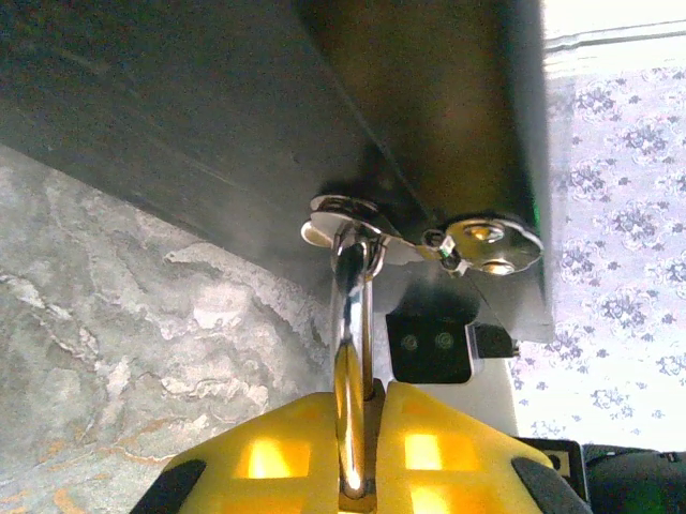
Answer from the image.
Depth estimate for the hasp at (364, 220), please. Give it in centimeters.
7.1 cm.

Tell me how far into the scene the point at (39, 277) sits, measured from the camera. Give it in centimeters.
Its depth is about 8.8 cm.

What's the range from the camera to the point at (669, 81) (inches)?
Somewhere near 21.9 in.

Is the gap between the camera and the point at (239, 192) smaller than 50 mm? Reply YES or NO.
NO.

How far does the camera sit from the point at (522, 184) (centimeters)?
Depth: 5.7 cm.

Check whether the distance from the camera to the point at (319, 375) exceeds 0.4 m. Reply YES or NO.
NO.

